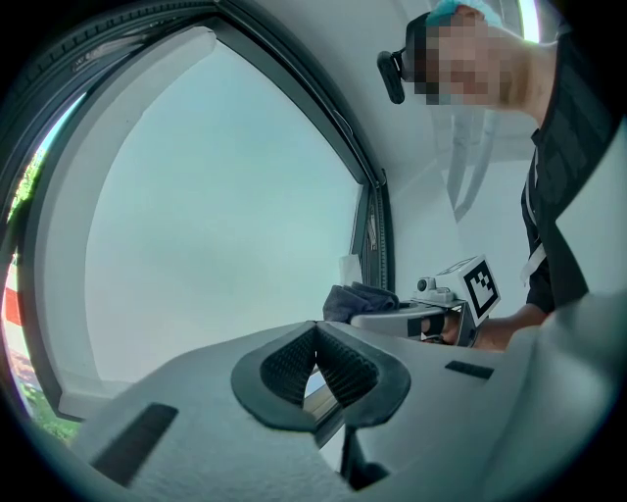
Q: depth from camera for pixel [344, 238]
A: Its depth is about 566 mm.
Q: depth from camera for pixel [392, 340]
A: Its depth is about 71 mm.
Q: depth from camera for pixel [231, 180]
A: Its depth is about 237 mm.
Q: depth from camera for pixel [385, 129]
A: Its depth is about 442 mm.
